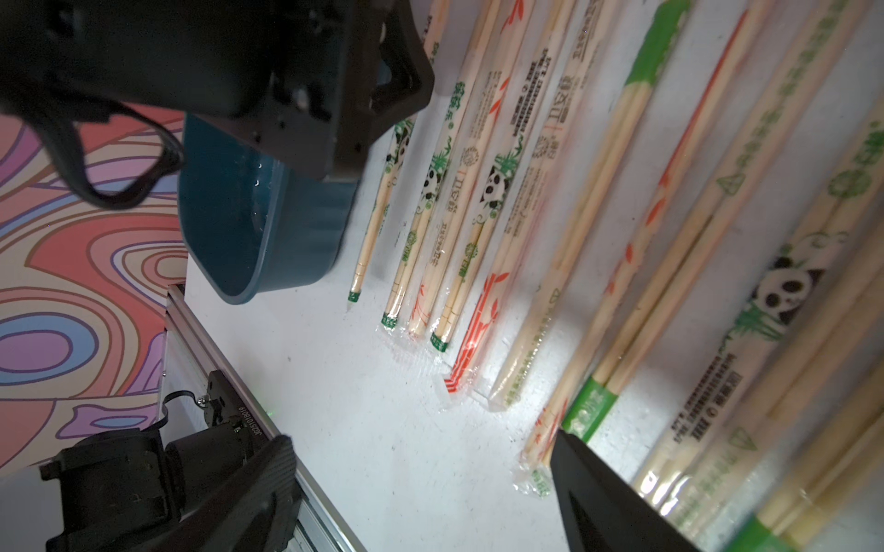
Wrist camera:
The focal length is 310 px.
Aligning the claw with the paired disposable chopsticks at (x=492, y=186) in the gripper's frame takes 32 mm right and 55 mm up.
Looking through the camera, the paired disposable chopsticks at (x=492, y=186) are about 162 mm away.
